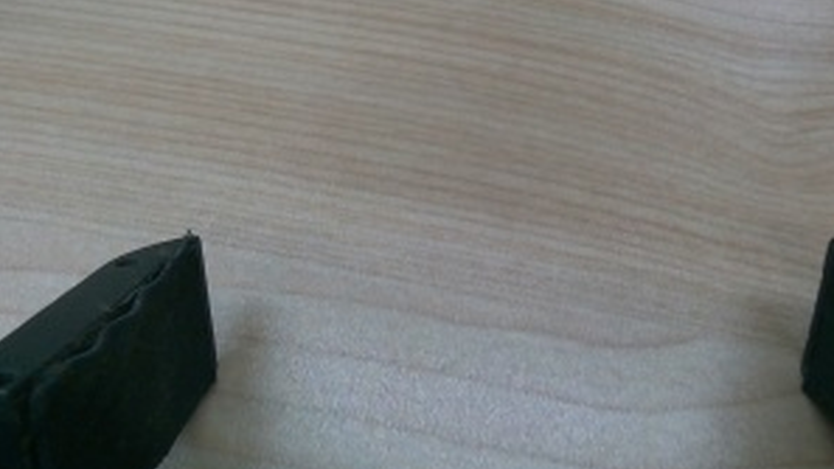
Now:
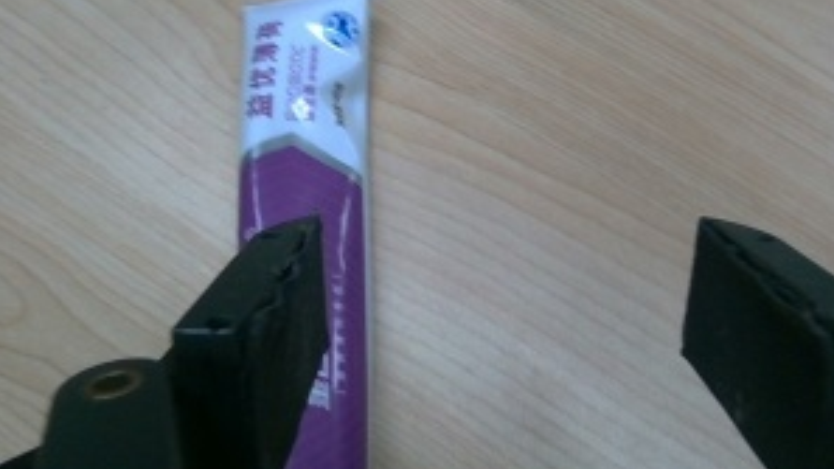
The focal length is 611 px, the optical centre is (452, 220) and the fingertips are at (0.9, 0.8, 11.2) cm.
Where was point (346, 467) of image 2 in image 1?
out of view
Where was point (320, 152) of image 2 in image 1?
out of view
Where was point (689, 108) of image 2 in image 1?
[217, 65]
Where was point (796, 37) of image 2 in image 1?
out of view
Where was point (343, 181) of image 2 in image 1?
out of view
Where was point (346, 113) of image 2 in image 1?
out of view
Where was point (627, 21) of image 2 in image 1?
out of view
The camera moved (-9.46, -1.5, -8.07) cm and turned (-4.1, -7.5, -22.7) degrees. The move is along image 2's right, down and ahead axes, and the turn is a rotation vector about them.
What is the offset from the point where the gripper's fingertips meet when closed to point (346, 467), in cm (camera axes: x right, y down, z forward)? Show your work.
Same point in image 1: out of view, so can't triangulate
Estimated depth: about 14.3 cm
Right of the camera = (x - centre x) * depth / focal length = (346 - 452) * 14.3 / 611 = -2.5 cm
Down from the camera = (y - centre y) * depth / focal length = (467 - 220) * 14.3 / 611 = 5.8 cm
From the fingertips = (right, down, depth) - fingertips = (-2.5, 5.8, 14.3) - (0.9, 0.8, 11.2) = (-3.4, 5.0, 3.1) cm
Would the fingertips close on that exact spot? no
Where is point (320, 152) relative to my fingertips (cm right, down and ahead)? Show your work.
Same point in image 1: out of view, so can't triangulate
Estimated depth: about 17.4 cm
Right of the camera = (x - centre x) * depth / focal length = (320 - 452) * 17.4 / 611 = -3.8 cm
Down from the camera = (y - centre y) * depth / focal length = (152 - 220) * 17.4 / 611 = -1.9 cm
From the fingertips = (right, down, depth) - fingertips = (-3.8, -1.9, 17.4) - (0.9, 0.8, 11.2) = (-4.7, -2.7, 6.2) cm
Would the fingertips close on that exact spot? no
